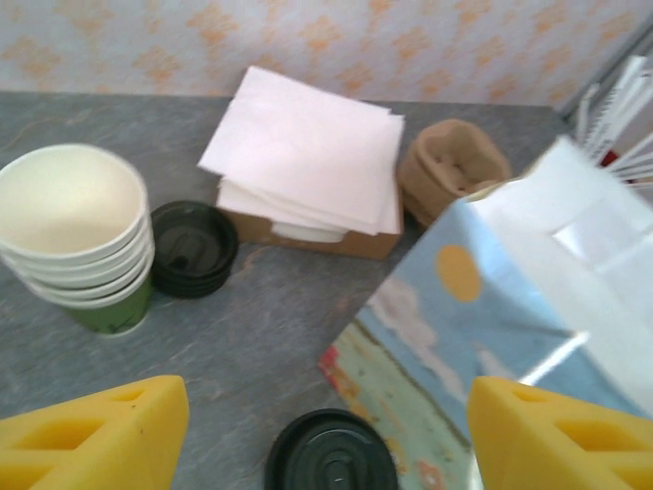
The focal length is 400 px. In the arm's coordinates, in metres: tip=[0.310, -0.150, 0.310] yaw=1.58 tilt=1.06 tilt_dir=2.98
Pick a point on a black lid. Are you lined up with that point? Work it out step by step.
Black lid: at (330, 449)
Spot straight below the gripper: (230, 478)
Gap right in the picture ≈ 0.052 m
Gap up in the picture ≈ 0.011 m
Picture right, in the arm's axes = (cos(yaw), sin(yaw)) = (cos(1.58), sin(1.58)) = (-0.009, 1.000)
Picture up, in the arm's axes = (-sin(yaw), cos(yaw)) = (-1.000, -0.009)
Move = gap right * picture right + gap up * picture up = 0.052 * (-0.009, 1.000) + 0.011 * (-1.000, -0.009) = (-0.011, 0.052) m
Goal = tip + move = (0.310, -0.150) + (-0.011, 0.052) = (0.299, -0.098) m
Distance to move = sqrt((-0.011)^2 + 0.052^2) = 0.053 m
Lined up (within 0.02 m)? 0.053 >= 0.02, so no
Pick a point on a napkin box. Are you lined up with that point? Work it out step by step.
Napkin box: at (255, 229)
Spot straight below the gripper: (230, 478)
Gap right in the picture ≈ -0.005 m, after correcting for the viewing angle (in raw pixels, the point is right of the landing spot)
Gap up in the picture ≈ 0.234 m
Picture right, in the arm's axes = (cos(yaw), sin(yaw)) = (cos(1.58), sin(1.58)) = (-0.009, 1.000)
Picture up, in the arm's axes = (-sin(yaw), cos(yaw)) = (-1.000, -0.009)
Move = gap right * picture right + gap up * picture up = -0.005 * (-0.009, 1.000) + 0.234 * (-1.000, -0.009) = (-0.234, -0.007) m
Goal = tip + move = (0.310, -0.150) + (-0.234, -0.007) = (0.076, -0.157) m
Distance to move = sqrt((-0.234)^2 + (-0.007)^2) = 0.234 m
Lined up (within 0.02 m)? 0.234 >= 0.02, so no
